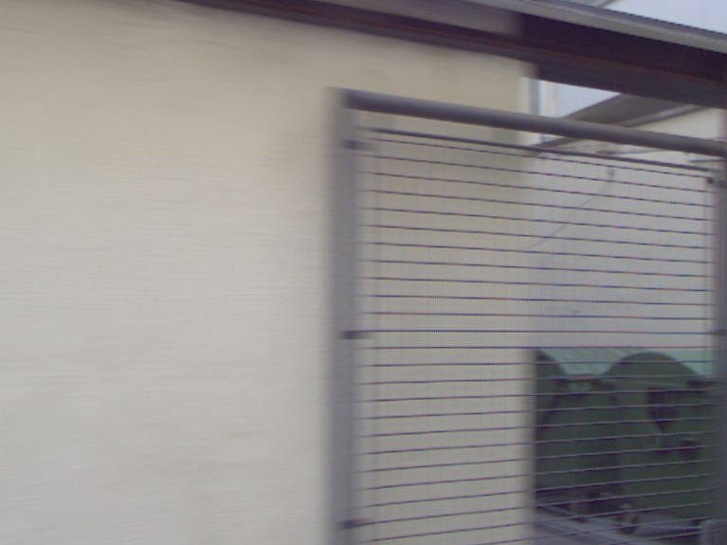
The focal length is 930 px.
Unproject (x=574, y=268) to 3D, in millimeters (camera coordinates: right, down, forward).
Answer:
(2198, -29, 10179)

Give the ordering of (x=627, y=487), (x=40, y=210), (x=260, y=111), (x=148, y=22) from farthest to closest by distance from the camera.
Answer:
(x=627, y=487) > (x=260, y=111) > (x=148, y=22) > (x=40, y=210)

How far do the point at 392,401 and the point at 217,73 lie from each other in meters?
0.97

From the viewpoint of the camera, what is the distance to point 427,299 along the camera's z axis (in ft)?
8.78

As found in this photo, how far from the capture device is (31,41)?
2133 mm

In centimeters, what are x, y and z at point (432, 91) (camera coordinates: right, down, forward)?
(19, -49, 270)

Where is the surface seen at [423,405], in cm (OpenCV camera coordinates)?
(16, 36, 265)

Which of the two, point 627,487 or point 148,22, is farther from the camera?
point 627,487

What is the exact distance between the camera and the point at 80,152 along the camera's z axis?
2170 mm

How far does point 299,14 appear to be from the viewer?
2.46 meters

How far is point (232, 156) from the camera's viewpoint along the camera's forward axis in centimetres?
239

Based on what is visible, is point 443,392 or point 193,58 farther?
point 443,392

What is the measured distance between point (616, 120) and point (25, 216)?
5.87ft

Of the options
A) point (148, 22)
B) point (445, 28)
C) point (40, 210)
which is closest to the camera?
point (40, 210)

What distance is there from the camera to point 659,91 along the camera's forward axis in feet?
11.0

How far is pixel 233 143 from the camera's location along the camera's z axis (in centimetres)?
238

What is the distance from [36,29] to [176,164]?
45cm

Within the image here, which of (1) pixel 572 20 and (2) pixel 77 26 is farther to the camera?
(1) pixel 572 20

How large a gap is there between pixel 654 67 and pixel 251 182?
1.50 meters

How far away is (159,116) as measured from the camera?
90.3 inches

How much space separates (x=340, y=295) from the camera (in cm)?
244

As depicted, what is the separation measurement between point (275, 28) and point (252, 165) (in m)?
0.35

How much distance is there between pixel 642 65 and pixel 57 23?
72.8 inches
